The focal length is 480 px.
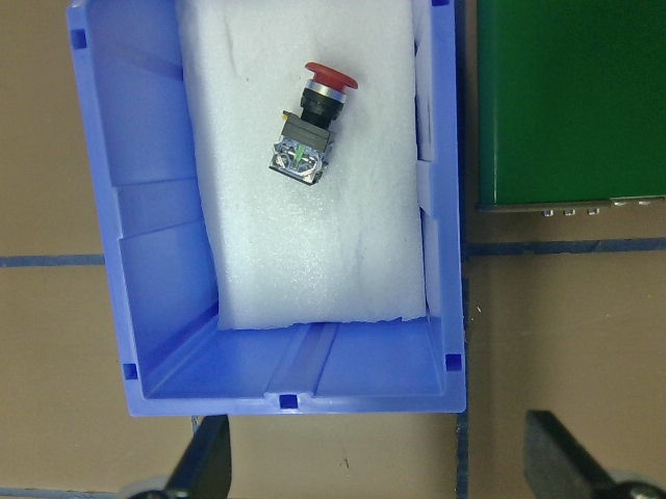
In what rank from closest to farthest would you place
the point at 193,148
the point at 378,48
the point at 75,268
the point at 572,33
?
the point at 572,33
the point at 378,48
the point at 193,148
the point at 75,268

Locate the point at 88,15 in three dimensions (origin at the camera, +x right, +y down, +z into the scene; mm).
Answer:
(-135, -127, 260)

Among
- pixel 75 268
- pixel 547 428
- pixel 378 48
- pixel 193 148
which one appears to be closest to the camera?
pixel 547 428

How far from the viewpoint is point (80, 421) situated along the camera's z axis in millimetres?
452

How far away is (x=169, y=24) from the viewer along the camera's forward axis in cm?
34.3

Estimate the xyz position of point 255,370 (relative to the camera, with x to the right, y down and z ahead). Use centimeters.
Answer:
(-5.4, 8.0, 31.7)

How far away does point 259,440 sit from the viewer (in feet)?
1.43

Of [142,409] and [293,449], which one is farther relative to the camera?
[293,449]

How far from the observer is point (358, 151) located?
0.35m

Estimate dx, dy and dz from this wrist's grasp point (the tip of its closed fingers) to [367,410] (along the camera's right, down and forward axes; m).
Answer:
(0.005, 0.033, 0.112)

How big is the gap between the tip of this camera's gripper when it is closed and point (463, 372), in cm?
11.9

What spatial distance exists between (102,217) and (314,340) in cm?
16.5

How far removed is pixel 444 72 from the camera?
24.0 cm

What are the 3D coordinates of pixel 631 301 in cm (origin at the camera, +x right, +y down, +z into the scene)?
(23.1, 4.2, 37.8)

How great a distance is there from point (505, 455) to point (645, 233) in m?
0.22

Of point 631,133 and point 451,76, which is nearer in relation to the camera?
point 451,76

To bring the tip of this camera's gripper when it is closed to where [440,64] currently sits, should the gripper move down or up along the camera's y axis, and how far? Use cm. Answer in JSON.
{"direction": "up", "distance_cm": 15.0}

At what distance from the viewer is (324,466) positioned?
43.4 centimetres

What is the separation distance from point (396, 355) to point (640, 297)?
20.9 cm

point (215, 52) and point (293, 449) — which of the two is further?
point (293, 449)

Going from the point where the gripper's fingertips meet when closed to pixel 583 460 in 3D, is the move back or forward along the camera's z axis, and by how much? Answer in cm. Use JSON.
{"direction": "back", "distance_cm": 4.5}

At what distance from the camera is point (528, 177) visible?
30.3cm

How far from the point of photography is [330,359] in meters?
0.32

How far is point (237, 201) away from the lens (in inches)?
14.52

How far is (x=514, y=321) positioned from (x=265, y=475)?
26.3 cm

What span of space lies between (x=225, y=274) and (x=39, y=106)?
0.21 meters

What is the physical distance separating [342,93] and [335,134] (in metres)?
0.03
